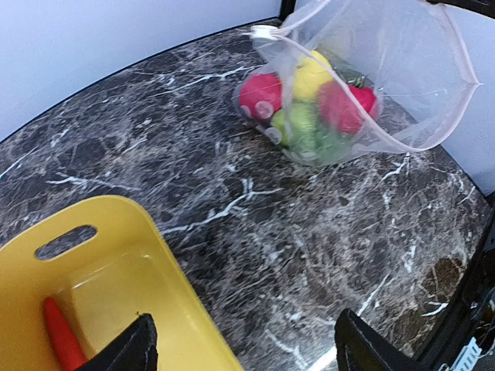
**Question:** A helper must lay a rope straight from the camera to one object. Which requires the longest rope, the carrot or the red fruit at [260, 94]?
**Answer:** the red fruit

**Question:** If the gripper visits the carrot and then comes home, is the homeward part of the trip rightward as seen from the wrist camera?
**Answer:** yes

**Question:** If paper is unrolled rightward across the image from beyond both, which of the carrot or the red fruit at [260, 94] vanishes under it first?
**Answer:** the carrot

